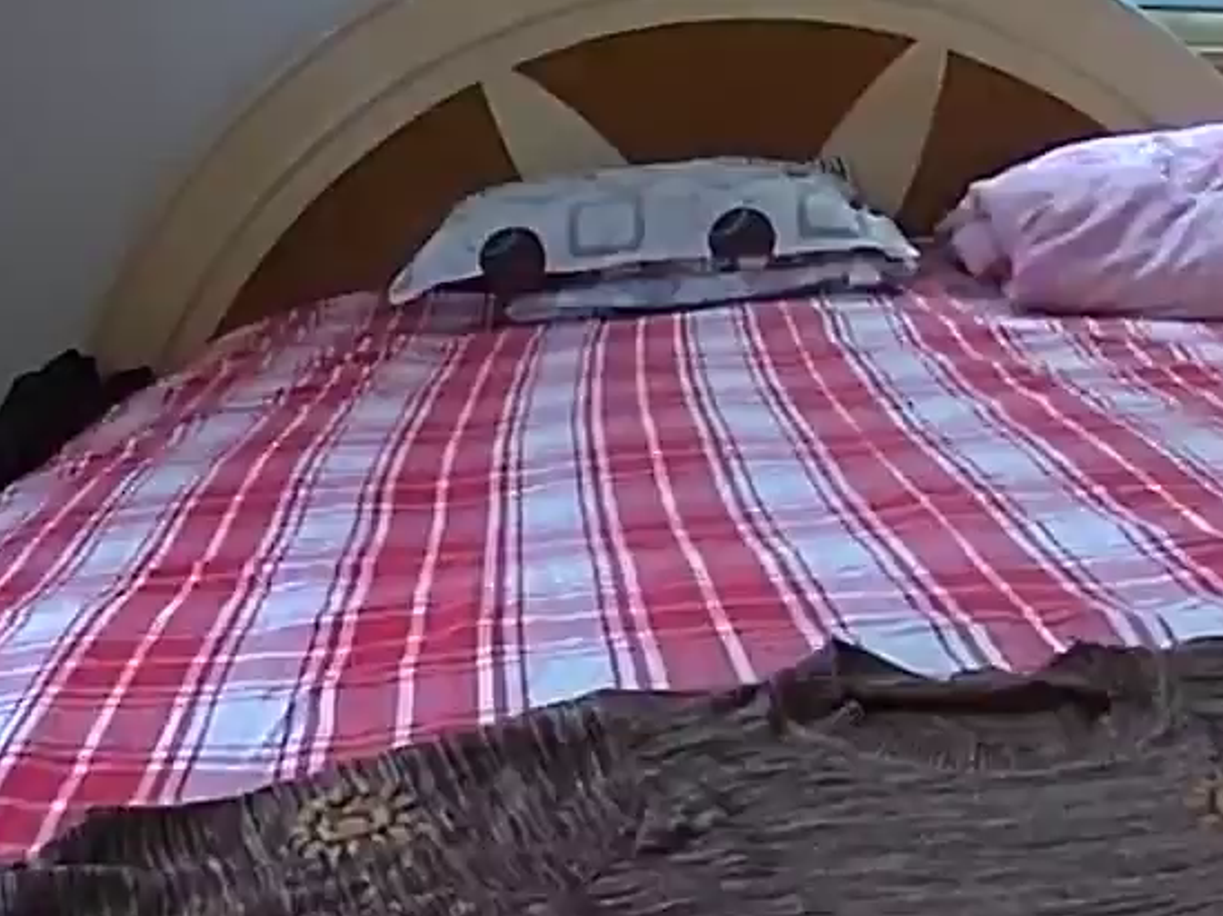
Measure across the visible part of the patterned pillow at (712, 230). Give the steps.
Physical span ≈ 57.6 cm
Opposite edges: (409, 261), (876, 214)
Apparent span = √((876 − 409)² + (261 − 214)²) = 469 px
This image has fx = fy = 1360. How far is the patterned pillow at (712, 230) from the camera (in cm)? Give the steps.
Depth = focal length × physical span / apparent span = 1360 × 57.6 / 469 = 167.0 cm
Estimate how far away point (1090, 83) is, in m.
1.82
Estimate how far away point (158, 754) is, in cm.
65.3
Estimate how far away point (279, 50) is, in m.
1.86
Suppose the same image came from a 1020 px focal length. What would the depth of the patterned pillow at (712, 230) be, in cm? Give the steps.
Depth = focal length × physical span / apparent span = 1020 × 57.6 / 469 = 125.3 cm
